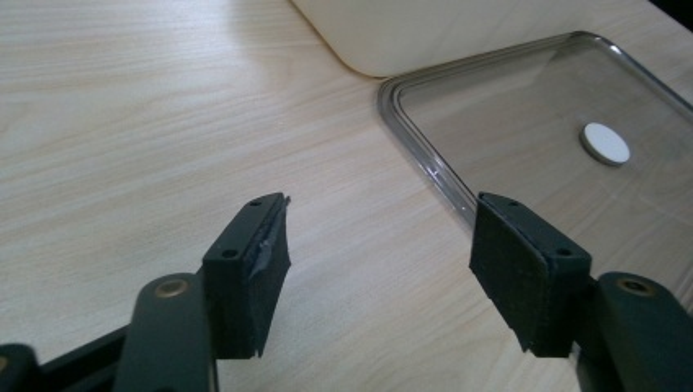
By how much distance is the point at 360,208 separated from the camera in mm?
169

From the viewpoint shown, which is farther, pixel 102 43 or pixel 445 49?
pixel 445 49

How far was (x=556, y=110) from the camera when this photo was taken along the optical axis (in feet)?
0.87

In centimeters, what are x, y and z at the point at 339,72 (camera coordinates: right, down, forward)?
(-0.5, -7.5, 21.5)

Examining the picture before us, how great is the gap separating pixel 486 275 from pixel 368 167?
0.326 ft

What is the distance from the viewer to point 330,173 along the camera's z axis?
174mm

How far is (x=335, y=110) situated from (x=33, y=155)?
0.14 m

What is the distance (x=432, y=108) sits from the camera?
0.22m

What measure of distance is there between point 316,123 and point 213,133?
0.05 metres

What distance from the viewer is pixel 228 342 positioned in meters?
0.07

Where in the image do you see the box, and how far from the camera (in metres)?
(425, 33), 0.201 metres

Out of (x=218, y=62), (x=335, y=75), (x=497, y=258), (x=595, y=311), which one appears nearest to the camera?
(x=595, y=311)

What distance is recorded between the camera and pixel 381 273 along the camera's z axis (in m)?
0.15

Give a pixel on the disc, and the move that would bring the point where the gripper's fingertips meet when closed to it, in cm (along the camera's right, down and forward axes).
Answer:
(607, 146), offset (17.4, -4.3, 13.4)

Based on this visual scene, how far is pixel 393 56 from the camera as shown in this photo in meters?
0.21

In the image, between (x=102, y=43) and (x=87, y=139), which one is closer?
(x=87, y=139)

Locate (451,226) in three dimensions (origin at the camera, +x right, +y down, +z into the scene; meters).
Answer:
(0.053, 0.015, 0.178)

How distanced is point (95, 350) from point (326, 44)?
0.21 meters

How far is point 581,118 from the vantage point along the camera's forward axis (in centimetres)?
27.0
